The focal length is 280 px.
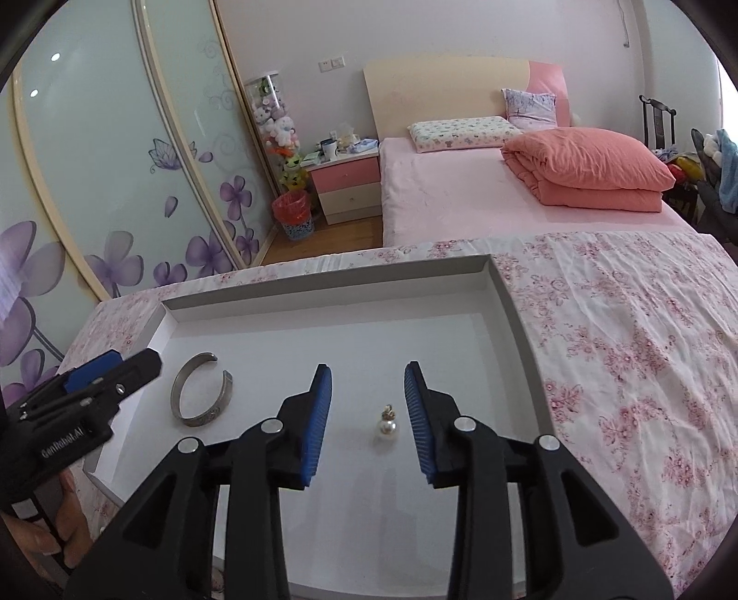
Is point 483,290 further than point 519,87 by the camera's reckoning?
No

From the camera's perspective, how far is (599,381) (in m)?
0.133

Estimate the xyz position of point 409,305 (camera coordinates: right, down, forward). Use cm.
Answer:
(3.1, 0.4, 21.4)

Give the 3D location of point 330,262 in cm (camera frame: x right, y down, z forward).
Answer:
(-3.8, -3.8, 28.6)

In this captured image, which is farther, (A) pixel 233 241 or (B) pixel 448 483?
(A) pixel 233 241

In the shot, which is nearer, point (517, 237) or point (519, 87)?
point (517, 237)

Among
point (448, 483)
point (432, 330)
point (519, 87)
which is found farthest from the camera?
point (519, 87)

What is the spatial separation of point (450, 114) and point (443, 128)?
302 millimetres

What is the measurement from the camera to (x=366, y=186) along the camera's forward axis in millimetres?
1711

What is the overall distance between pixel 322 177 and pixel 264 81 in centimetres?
81.8

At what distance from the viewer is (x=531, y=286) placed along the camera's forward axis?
0.675ft

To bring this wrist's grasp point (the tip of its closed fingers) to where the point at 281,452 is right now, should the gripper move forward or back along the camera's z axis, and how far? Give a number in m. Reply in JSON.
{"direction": "back", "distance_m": 0.059}

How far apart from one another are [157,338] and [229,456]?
0.804 feet

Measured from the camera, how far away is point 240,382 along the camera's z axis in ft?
0.638

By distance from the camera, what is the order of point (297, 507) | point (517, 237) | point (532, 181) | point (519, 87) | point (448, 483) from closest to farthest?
point (448, 483)
point (297, 507)
point (517, 237)
point (532, 181)
point (519, 87)

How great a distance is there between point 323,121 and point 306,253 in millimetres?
974

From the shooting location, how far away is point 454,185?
1046mm

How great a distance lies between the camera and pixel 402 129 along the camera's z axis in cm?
166.6

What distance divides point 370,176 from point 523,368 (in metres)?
1.725

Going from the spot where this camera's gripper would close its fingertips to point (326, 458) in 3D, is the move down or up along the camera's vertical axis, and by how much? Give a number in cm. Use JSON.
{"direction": "down", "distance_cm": 5.4}

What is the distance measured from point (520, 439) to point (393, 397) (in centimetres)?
8.0

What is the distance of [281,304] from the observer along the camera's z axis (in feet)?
0.770

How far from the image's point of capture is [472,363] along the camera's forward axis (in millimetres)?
168

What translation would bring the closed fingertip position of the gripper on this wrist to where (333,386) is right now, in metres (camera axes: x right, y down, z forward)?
(-0.024, 0.020, 0.050)

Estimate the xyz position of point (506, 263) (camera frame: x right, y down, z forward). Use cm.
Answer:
(12.3, -3.2, 23.2)

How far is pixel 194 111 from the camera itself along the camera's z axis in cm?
108.6

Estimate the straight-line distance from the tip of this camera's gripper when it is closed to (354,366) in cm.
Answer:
5.9
